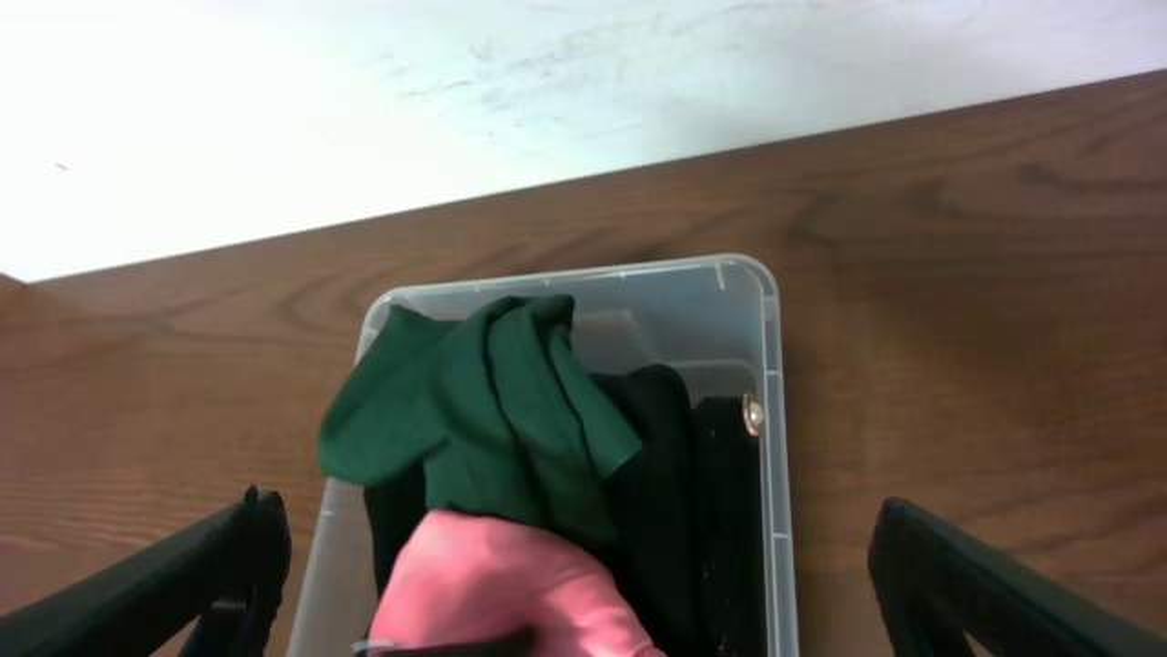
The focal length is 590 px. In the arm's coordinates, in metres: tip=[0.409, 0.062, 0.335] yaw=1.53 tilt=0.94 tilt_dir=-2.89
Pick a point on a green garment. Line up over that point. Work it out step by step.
Green garment: at (471, 398)
Going straight down, the gripper lands at: (748, 594)
Gap right in the image ~ -0.130 m
Gap up in the image ~ 0.096 m
Image right, in the arm's axes = (cos(yaw), sin(yaw)) = (cos(1.53), sin(1.53)) = (0.041, 0.999)
Image up, in the arm's axes = (-sin(yaw), cos(yaw)) = (-0.999, 0.041)
Move = gap right * image right + gap up * image up = -0.130 * (0.041, 0.999) + 0.096 * (-0.999, 0.041) = (-0.101, -0.126) m
Target = tip + move = (0.409, 0.062) + (-0.101, -0.126) = (0.308, -0.064) m
Distance to move = sqrt((-0.101)**2 + (-0.126)**2) = 0.161 m
Lined up already (within 0.02 m)? 0.161 >= 0.02, so no
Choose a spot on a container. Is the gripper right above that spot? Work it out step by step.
Container: at (682, 312)
Going straight down, the gripper lands at: (748, 594)
Gap right in the image ~ -0.029 m
Gap up in the image ~ 0.178 m
Image right, in the arm's axes = (cos(yaw), sin(yaw)) = (cos(1.53), sin(1.53)) = (0.041, 0.999)
Image up, in the arm's axes = (-sin(yaw), cos(yaw)) = (-0.999, 0.041)
Move = gap right * image right + gap up * image up = -0.029 * (0.041, 0.999) + 0.178 * (-0.999, 0.041) = (-0.179, -0.022) m
Target = tip + move = (0.409, 0.062) + (-0.179, -0.022) = (0.230, 0.040) m
Distance to move = sqrt((-0.179)**2 + (-0.022)**2) = 0.180 m
Lined up (within 0.02 m)? 0.180 >= 0.02, so no
